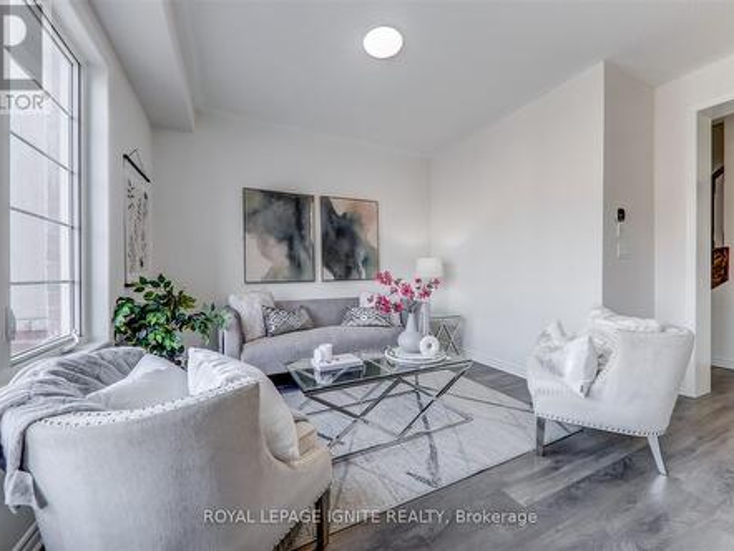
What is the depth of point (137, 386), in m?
1.139
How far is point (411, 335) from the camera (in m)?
2.457
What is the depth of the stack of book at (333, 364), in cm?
222.9
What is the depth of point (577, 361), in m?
1.907
